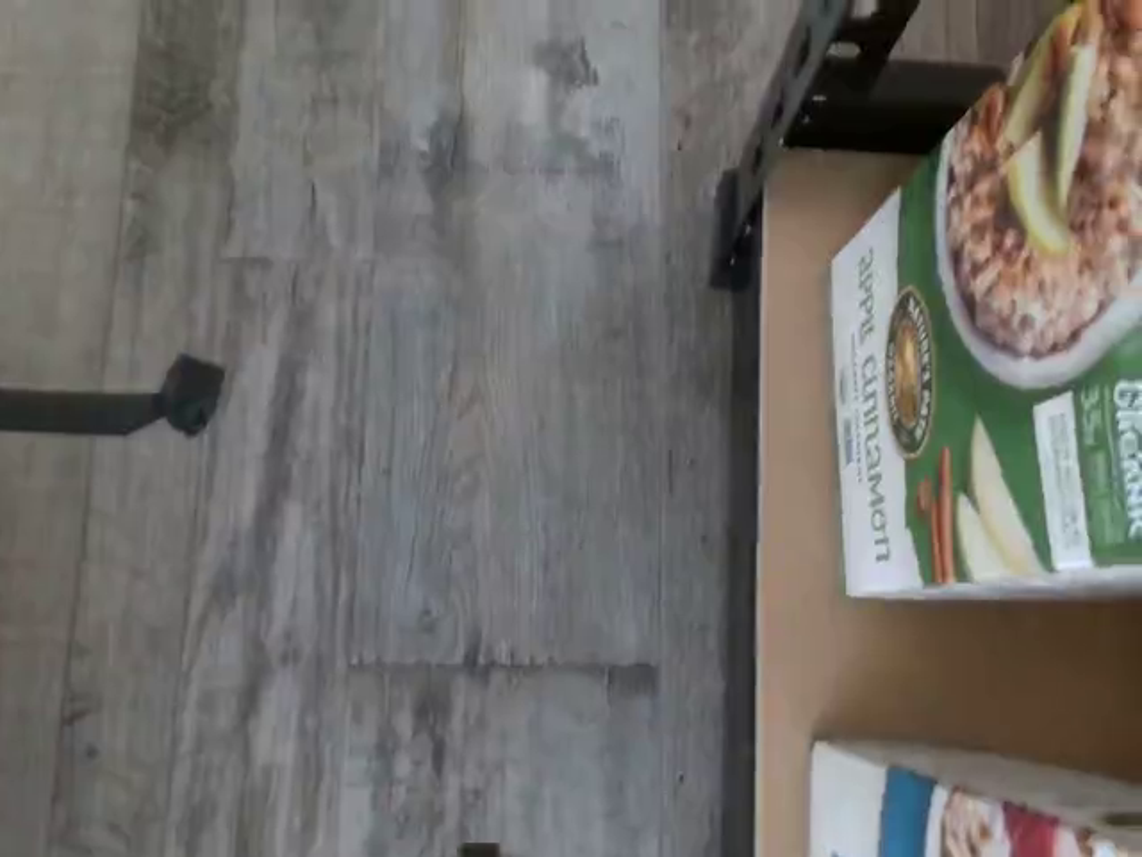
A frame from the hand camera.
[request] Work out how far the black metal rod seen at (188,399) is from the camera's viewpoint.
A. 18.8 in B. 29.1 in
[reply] A.
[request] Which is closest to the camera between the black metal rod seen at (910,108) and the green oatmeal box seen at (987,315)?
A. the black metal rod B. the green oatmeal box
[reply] B.
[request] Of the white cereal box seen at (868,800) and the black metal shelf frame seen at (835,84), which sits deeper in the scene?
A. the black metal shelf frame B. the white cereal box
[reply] A.
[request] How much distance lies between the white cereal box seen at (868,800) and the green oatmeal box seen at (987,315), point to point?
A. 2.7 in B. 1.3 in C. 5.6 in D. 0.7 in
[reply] C.
